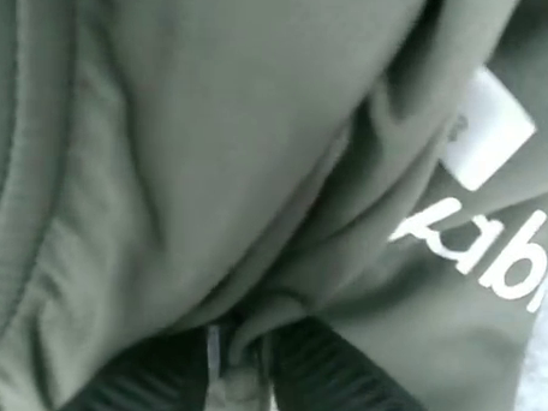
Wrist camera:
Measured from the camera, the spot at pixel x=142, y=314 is 10 cm away.
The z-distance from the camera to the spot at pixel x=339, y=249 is 11 cm.
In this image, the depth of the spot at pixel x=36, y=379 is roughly 11 cm.
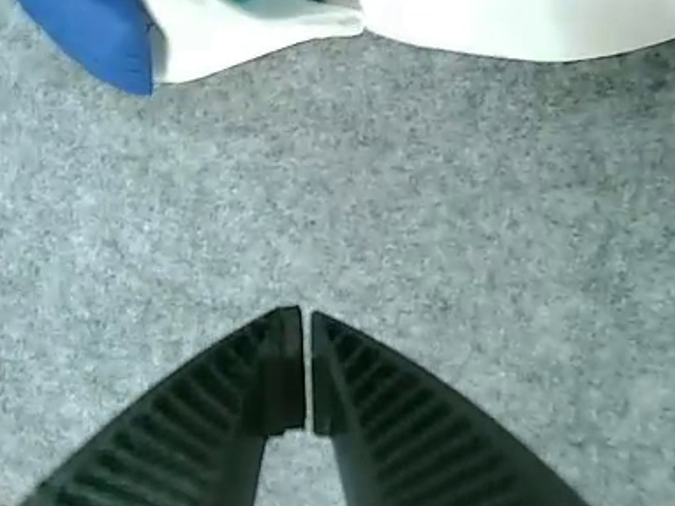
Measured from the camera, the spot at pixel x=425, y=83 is 24 cm away.
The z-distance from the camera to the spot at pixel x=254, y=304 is 27 cm.
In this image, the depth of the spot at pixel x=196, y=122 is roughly 26 cm.
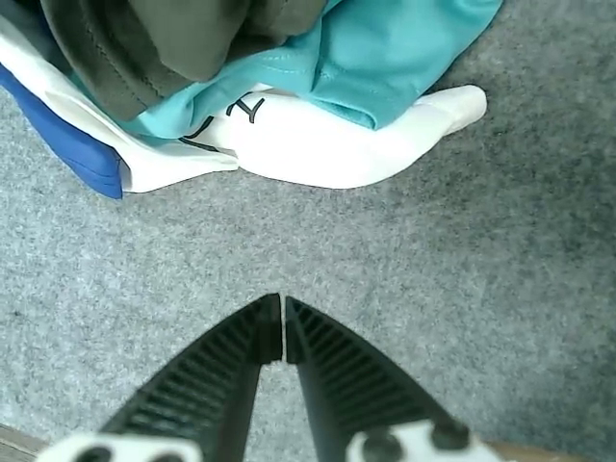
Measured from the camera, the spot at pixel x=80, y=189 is 27 cm away.
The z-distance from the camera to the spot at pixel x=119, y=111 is 15 cm.
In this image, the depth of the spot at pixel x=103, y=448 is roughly 7 cm.
